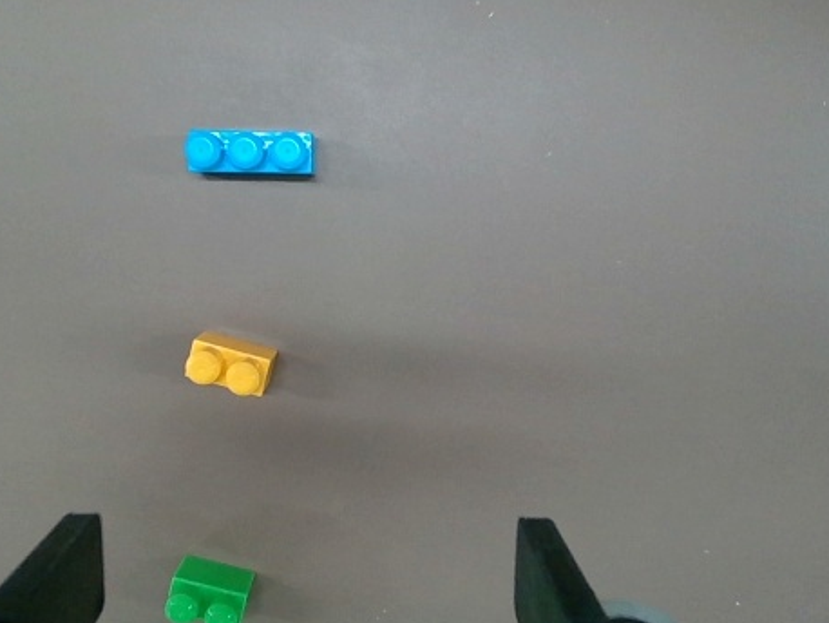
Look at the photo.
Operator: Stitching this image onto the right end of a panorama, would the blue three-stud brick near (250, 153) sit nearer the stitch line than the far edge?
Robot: yes
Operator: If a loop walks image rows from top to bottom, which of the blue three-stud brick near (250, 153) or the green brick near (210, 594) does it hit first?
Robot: the blue three-stud brick
